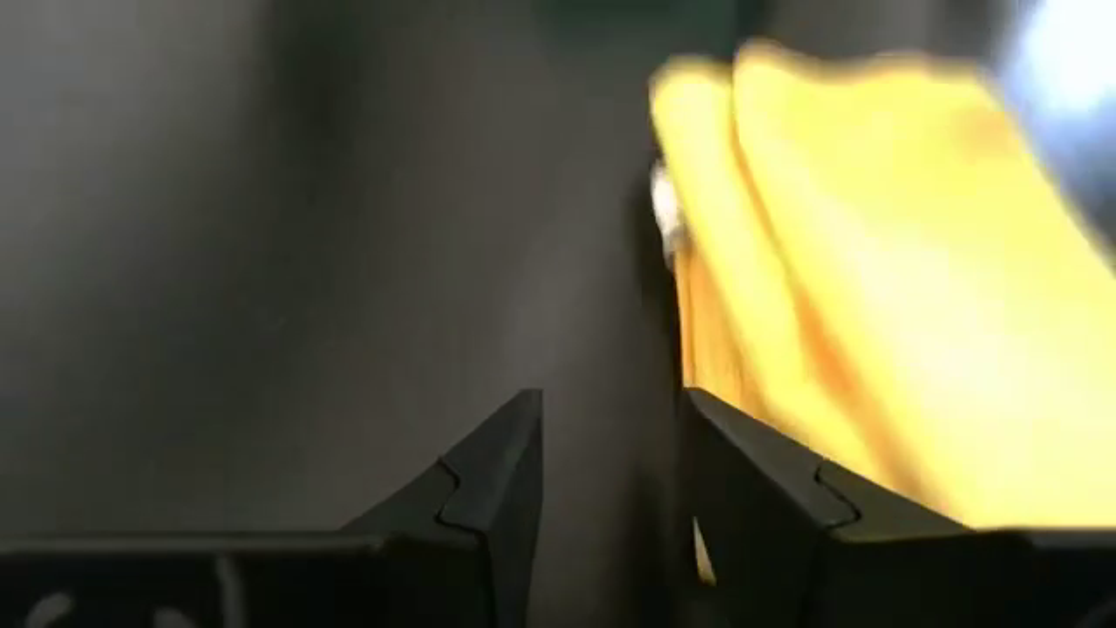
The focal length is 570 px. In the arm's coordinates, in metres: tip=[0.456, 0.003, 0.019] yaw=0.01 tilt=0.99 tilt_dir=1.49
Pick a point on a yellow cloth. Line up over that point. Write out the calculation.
Yellow cloth: at (893, 262)
Going straight down, the gripper lands at: (598, 454)
Gap right in the picture ≈ 0.065 m
Gap up in the picture ≈ 0.038 m
Picture right, in the arm's axes = (cos(yaw), sin(yaw)) = (cos(0.01), sin(0.01)) = (1.000, 0.010)
Picture up, in the arm's axes = (-sin(yaw), cos(yaw)) = (-0.010, 1.000)
Move = gap right × picture right + gap up × picture up = 0.065 × (1.000, 0.010) + 0.038 × (-0.010, 1.000) = (0.065, 0.039) m
Target = tip + move = (0.456, 0.003) + (0.065, 0.039) = (0.521, 0.042) m
Length of the move = √(0.065² + 0.039²) = 0.076 m
Already lined up (within 0.02 m)? 0.076 ≥ 0.02, so no
